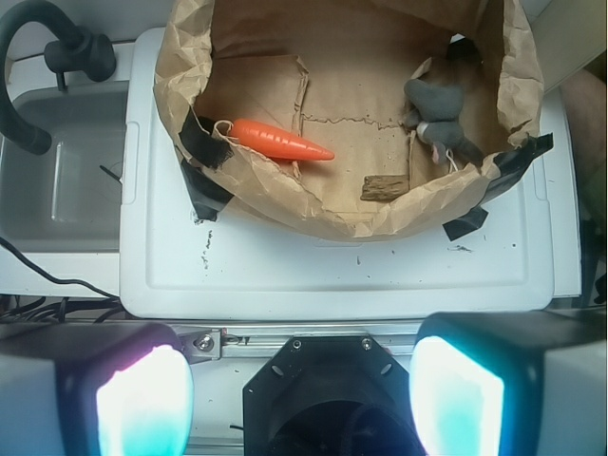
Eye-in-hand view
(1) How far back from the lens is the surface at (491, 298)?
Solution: about 0.330m
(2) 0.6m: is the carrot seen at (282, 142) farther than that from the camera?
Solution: no
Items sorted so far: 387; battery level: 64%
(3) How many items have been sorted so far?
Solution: 387 items
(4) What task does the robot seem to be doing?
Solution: Picking or placing items in a paper bag
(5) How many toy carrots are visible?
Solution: One
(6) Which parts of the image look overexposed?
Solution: The glowing areas at the bottom left and bottom right
